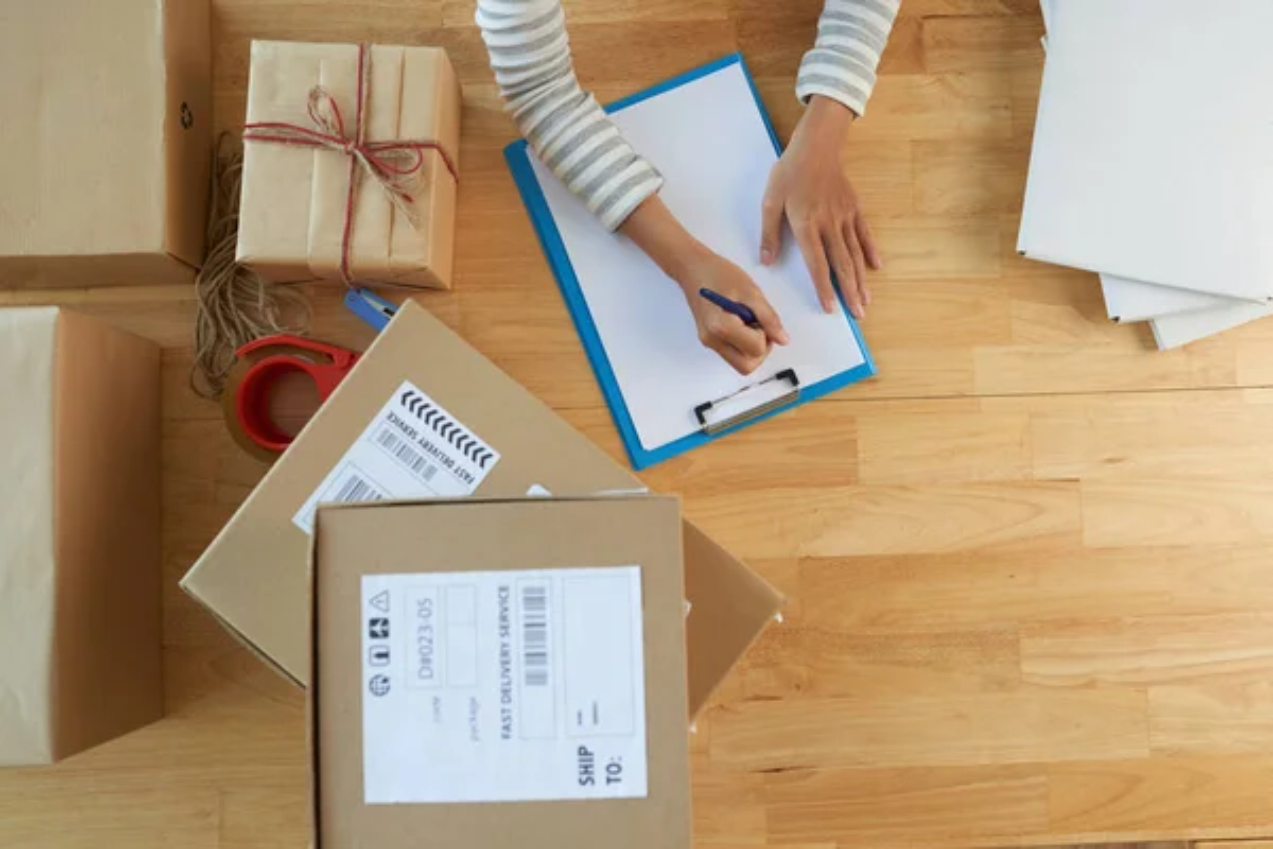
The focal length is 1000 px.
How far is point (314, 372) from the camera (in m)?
0.731
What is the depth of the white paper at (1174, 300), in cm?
77.4
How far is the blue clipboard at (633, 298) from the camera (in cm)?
77.7
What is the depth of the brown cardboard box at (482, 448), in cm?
58.2
